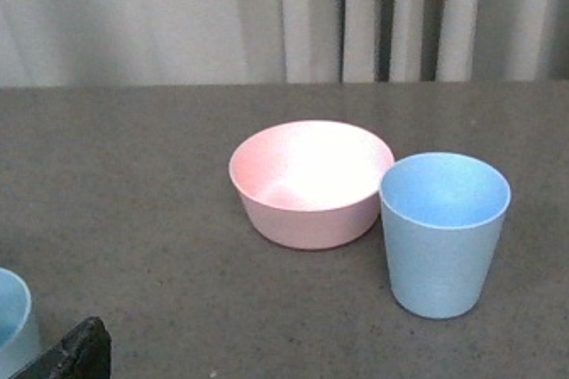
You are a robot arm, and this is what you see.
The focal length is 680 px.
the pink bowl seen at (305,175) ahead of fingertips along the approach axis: 40.0 cm
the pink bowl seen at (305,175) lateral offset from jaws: left by 2.9 cm
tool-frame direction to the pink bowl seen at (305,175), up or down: down
